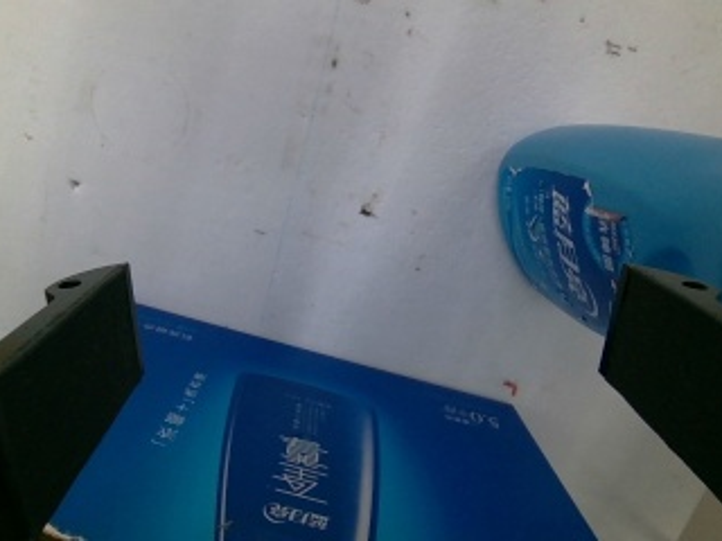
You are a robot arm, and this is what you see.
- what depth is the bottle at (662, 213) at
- 13.7 cm
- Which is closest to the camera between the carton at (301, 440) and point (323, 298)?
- the carton at (301, 440)
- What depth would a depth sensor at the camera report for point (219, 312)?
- 27.3 cm
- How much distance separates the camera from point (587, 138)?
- 19.6 cm
